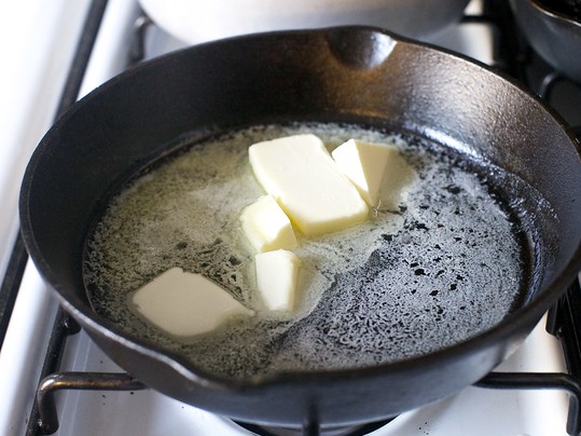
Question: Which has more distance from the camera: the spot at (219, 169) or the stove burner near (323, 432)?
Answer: The more distant is the spot at (219, 169).

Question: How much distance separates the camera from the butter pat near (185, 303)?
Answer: Its depth is about 58.9 cm.

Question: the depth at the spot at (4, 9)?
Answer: It's about 74.0 cm away.

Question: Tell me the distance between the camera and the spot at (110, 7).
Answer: The camera is 78.5 cm from the spot at (110, 7).

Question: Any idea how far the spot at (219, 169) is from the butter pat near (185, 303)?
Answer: The distance is about 11.3 cm.

